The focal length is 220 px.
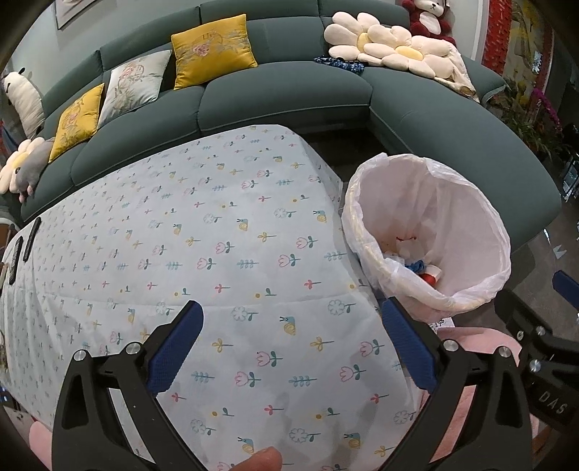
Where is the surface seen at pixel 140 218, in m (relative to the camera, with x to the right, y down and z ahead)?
(-0.243, -0.027, 0.303)

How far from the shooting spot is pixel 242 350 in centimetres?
19.3

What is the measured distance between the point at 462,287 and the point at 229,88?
97.1cm

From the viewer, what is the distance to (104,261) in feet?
0.854

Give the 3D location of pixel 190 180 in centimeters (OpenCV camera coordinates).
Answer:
(-16.8, -9.1, 34.0)

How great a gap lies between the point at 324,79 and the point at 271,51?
19.12 inches

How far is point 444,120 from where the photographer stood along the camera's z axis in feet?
1.723

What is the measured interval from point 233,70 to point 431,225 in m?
1.062

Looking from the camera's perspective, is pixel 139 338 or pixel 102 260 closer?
pixel 139 338

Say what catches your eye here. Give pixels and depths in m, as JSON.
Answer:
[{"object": "table", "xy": [224, 231], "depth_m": 0.276}, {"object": "green sofa", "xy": [289, 94], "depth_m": 0.705}]

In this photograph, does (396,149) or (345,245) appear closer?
(345,245)

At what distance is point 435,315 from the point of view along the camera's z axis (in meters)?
0.192

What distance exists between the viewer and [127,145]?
65.9cm

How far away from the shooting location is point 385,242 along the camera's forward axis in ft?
1.418

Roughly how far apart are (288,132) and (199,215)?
23.9 cm

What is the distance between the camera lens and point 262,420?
15.2 cm

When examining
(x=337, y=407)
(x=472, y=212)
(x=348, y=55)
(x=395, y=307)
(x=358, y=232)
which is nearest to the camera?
(x=395, y=307)

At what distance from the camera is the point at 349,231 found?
9.59 inches
